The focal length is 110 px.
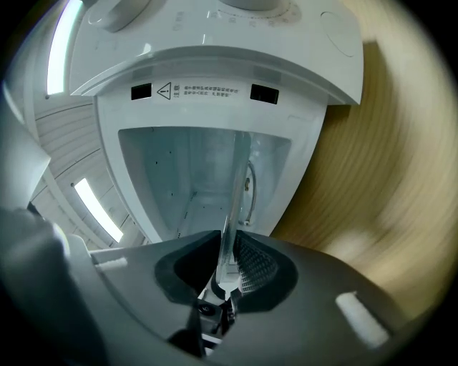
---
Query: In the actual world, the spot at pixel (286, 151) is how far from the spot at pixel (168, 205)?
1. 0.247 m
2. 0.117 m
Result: 1. 0.247 m
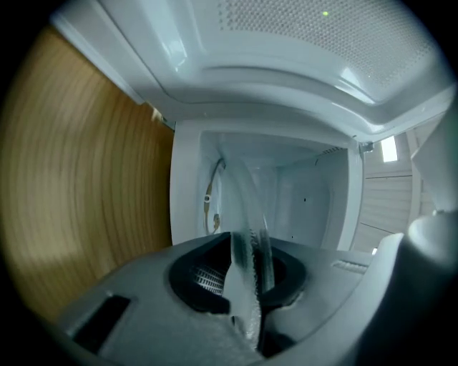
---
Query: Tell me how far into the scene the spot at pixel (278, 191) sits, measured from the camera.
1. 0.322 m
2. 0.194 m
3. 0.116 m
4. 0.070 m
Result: 1. 0.322 m
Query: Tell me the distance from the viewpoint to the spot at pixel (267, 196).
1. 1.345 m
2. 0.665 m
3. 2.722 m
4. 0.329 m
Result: 4. 0.329 m
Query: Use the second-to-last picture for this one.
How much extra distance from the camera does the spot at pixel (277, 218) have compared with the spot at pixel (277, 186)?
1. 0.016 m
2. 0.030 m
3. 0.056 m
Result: 2. 0.030 m
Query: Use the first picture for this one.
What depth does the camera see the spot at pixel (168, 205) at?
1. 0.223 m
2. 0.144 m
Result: 1. 0.223 m
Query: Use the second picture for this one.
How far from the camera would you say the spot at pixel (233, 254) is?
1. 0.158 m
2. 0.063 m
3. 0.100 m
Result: 3. 0.100 m
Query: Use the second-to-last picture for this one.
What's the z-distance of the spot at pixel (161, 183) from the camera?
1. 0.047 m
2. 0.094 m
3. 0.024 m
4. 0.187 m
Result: 4. 0.187 m
